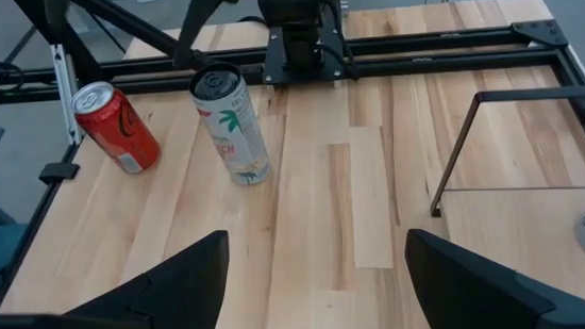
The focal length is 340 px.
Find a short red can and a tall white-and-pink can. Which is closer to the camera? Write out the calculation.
Short red can: at (116, 126), depth ~ 43.5 cm
Tall white-and-pink can: at (230, 125), depth ~ 36.6 cm
Depths: 36.6 < 43.5
Answer: tall white-and-pink can
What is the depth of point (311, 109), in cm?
52.6
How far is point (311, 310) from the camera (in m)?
0.364
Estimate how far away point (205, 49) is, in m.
0.652
